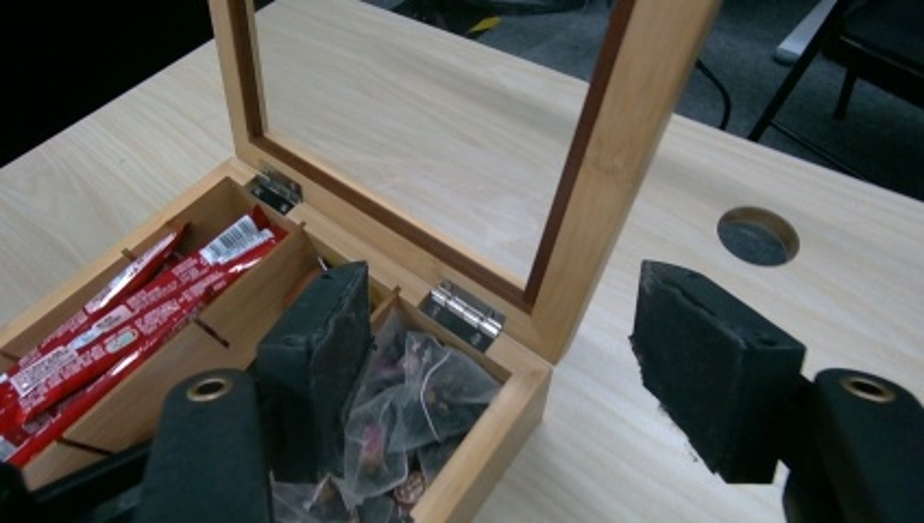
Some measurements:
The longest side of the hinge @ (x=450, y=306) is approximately 0.036m.
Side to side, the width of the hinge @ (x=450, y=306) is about 0.018m.
